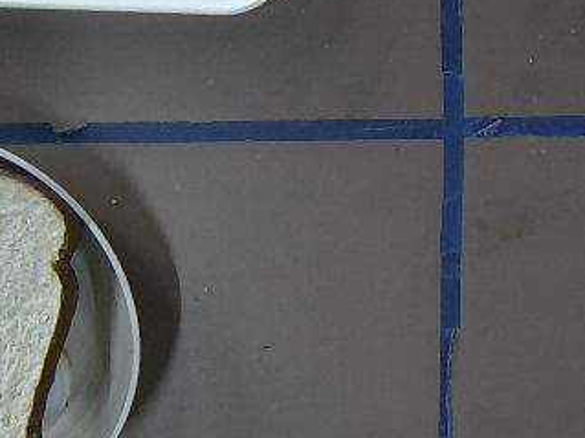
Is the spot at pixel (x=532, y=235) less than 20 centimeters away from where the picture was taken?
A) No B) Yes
A
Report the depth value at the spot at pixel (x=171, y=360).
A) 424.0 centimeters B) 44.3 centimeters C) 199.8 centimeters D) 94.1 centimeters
B
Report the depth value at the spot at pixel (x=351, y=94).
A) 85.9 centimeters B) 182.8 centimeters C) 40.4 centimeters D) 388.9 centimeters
C
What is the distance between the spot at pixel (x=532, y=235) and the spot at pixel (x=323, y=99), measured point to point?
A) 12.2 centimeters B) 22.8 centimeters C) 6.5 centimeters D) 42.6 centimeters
A
